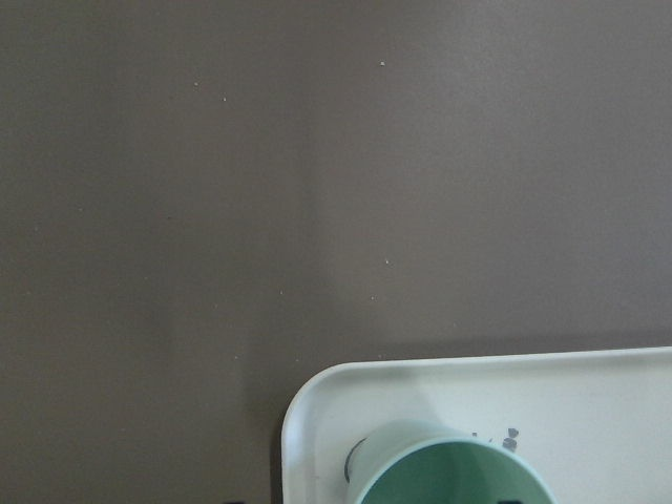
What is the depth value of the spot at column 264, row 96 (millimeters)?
Looks like 261 mm.

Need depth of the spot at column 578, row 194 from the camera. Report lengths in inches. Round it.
Its depth is about 10 in.

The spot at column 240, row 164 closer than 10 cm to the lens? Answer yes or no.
no

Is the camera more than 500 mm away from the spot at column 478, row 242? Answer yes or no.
no

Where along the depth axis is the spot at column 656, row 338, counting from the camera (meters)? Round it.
0.26 m, roughly.

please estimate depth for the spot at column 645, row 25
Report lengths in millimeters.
I'd say 278 mm.

